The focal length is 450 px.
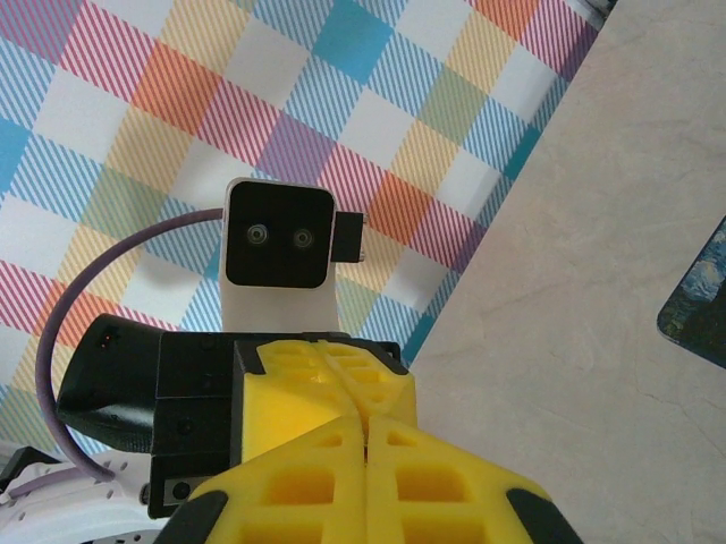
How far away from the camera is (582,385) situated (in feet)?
1.355

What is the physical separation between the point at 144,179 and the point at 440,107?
43.9 cm

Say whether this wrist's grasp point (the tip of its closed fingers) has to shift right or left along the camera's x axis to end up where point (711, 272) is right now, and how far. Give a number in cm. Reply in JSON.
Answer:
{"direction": "right", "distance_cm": 22.1}

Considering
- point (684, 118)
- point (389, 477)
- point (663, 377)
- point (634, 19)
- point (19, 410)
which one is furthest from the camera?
point (19, 410)

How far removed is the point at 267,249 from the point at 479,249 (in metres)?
0.533

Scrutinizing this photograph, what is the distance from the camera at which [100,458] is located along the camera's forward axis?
33.3cm

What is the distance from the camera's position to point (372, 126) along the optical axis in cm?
65.6

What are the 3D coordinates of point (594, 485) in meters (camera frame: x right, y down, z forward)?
(0.195, 0.175, 0.363)

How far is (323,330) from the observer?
196 mm

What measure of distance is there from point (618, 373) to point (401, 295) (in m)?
0.389

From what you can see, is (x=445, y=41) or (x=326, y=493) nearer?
(x=326, y=493)

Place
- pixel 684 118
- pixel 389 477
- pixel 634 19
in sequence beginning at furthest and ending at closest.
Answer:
pixel 634 19
pixel 684 118
pixel 389 477

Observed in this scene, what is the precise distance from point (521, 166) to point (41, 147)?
2.271ft

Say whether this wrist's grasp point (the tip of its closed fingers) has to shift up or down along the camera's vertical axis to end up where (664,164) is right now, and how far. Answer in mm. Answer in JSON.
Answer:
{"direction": "up", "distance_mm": 142}

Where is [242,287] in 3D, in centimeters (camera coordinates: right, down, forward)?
(-4.8, 0.6, 18.5)

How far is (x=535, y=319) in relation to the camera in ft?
1.650

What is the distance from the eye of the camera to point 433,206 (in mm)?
711

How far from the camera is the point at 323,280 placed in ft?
0.623

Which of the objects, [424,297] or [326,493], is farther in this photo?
[424,297]

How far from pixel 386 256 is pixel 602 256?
0.332 m

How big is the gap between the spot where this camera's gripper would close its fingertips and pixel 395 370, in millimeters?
46

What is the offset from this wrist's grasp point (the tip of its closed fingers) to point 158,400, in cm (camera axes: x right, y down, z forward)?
(-7.4, 1.1, 6.8)

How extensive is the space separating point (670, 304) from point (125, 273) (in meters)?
0.626

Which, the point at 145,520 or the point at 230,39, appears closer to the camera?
the point at 145,520

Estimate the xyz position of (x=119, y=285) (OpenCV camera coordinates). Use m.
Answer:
(-0.334, 0.016, 0.622)

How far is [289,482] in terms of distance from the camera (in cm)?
7.1

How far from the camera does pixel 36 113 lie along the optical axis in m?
0.552
